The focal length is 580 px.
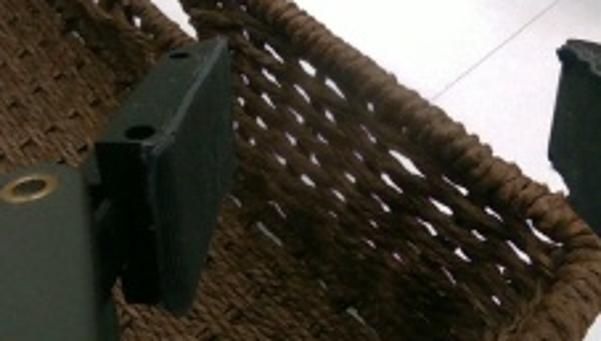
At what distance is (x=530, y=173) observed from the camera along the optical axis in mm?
272

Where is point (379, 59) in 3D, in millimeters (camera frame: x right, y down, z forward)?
(44, -61, 311)

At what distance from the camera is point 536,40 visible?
322mm

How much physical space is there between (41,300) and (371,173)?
11.6cm

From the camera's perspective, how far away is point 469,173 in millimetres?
132

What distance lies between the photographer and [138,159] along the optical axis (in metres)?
0.078

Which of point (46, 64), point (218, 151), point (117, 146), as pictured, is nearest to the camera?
point (117, 146)

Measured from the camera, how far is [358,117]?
15.8 cm

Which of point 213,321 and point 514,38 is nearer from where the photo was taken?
point 213,321

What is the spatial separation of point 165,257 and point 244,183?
0.163 meters

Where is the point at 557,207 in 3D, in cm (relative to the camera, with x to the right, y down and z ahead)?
(5.6, 0.8, 12.1)

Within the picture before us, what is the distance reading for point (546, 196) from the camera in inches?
4.84

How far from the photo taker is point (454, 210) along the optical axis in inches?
5.79

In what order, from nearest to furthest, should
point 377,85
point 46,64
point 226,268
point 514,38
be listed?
1. point 377,85
2. point 226,268
3. point 46,64
4. point 514,38

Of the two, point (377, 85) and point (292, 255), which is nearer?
point (377, 85)

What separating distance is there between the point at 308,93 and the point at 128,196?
3.91 inches

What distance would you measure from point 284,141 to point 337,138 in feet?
0.095

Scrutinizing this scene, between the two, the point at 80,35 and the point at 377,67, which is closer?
the point at 377,67

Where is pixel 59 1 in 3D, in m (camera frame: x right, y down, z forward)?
(-0.127, -0.090, 0.313)

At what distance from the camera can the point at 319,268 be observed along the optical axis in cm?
23.5

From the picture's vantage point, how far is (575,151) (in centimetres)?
10.0

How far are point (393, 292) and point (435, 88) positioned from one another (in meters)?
0.141

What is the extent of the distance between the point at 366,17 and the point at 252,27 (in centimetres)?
16.8
